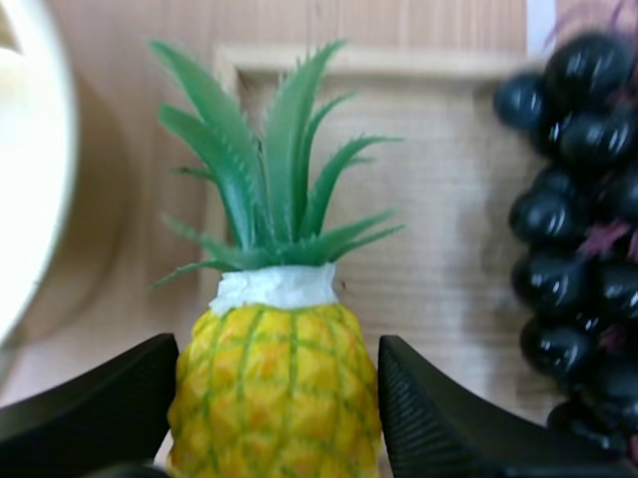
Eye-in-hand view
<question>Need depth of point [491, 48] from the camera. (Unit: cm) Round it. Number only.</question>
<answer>17</answer>
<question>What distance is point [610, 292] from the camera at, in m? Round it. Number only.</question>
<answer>0.11</answer>
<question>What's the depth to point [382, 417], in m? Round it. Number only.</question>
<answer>0.11</answer>
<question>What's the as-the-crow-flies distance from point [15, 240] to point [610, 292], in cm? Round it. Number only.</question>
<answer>22</answer>
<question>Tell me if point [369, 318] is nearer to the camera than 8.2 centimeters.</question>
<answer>No.</answer>
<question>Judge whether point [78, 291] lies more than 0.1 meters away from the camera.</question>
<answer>Yes.</answer>
